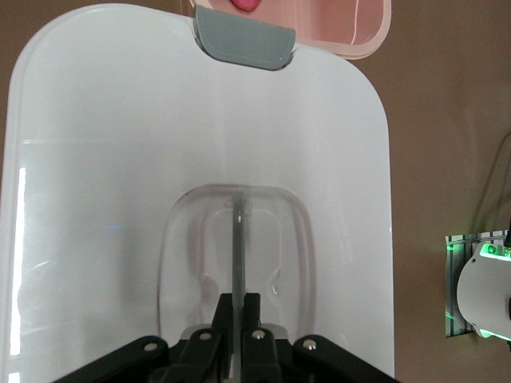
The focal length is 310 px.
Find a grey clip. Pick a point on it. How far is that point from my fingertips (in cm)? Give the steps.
Where the fingertips would meet: pixel (238, 311), depth ≈ 16.4 cm
Grey clip: pixel (231, 39), depth ≈ 19.6 cm
Forward = object depth - fingertip depth = 19.6 - 16.4 = 3.2 cm
Right of the fingertips ≈ -0.6 cm
Down from the fingertips ≈ -16.1 cm
Total distance = √(forward² + right² + down²) = √(3.2² + (-0.6)² + (-16.1)²) = 16.4 cm
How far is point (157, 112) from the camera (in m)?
0.181
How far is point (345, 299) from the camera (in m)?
0.202
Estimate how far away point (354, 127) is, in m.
0.218
